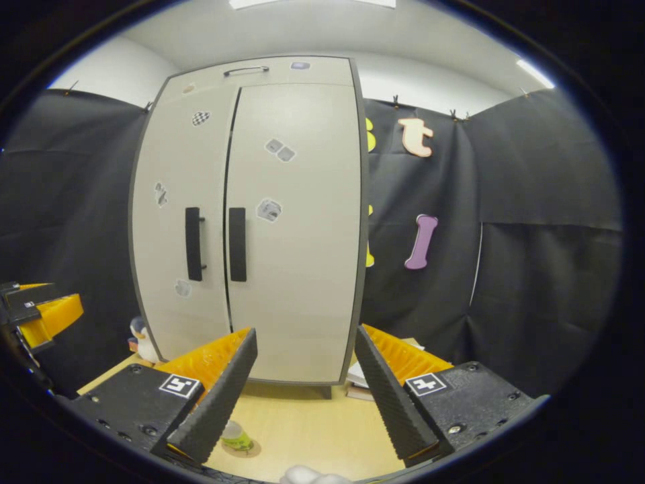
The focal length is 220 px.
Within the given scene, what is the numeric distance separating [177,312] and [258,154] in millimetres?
424

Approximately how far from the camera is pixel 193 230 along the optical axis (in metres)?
0.359

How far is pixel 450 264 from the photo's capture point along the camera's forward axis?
3.265 ft

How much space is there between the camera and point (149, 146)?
336 millimetres

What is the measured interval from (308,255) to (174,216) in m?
0.288

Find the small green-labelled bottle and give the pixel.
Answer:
[235,435]

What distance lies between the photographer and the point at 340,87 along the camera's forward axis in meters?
0.349

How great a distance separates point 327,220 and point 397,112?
40.12 inches

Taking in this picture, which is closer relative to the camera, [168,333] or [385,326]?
[168,333]

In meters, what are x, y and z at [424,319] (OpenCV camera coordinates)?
(0.571, 0.473, 1.020)

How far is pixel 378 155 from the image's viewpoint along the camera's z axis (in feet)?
3.061

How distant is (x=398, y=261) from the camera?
97.0cm

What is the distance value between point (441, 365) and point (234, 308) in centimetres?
39.3

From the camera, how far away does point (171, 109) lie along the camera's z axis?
330 mm

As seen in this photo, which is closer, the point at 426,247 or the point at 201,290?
the point at 201,290

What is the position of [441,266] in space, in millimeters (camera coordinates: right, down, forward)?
(625, 138, 994)

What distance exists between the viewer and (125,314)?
0.714 m

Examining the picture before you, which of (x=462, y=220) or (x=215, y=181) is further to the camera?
(x=462, y=220)
